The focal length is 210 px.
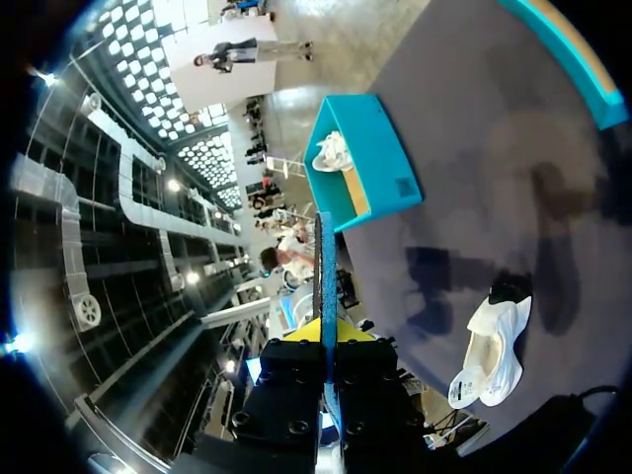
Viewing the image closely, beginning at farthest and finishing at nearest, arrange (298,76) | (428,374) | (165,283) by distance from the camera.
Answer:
(165,283) > (298,76) > (428,374)

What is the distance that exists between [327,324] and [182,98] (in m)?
6.290

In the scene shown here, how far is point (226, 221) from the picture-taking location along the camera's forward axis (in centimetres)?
706.7

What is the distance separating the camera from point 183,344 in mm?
4307

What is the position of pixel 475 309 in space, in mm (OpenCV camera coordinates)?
(309, 142, 346)

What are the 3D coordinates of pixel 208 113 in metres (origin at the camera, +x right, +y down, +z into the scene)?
(-3.958, -4.244, 4.957)

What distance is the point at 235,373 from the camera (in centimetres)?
566.2

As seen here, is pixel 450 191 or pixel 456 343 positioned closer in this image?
pixel 450 191

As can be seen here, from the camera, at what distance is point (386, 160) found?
1.336 ft

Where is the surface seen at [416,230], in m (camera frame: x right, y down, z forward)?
(0.214, -0.031, 0.485)

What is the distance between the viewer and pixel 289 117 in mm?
3862

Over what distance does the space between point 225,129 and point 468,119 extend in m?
7.764

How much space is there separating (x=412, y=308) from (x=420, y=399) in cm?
275.8

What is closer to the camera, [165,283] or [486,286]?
[486,286]

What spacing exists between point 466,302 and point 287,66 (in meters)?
4.745

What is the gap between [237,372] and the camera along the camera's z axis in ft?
18.913

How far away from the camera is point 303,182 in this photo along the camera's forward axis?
4233 mm

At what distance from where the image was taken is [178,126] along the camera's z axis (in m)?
4.728

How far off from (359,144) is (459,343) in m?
0.527

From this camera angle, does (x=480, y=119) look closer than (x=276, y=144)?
Yes

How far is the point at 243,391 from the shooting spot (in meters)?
5.405

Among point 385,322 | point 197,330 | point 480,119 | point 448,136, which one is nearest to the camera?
point 480,119

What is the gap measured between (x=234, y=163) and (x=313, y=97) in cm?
511.4
